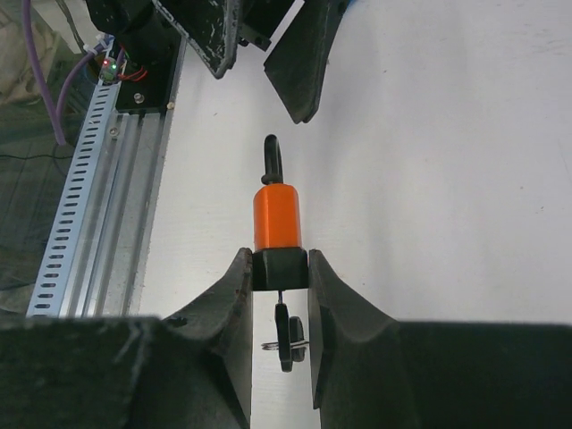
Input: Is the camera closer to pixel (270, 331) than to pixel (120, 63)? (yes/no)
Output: Yes
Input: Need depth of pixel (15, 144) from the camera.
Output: 78 centimetres
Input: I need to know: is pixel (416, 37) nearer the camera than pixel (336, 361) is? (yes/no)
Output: No
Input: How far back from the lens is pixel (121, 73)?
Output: 49 centimetres
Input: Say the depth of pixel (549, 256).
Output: 33 centimetres
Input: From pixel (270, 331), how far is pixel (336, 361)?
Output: 27 centimetres
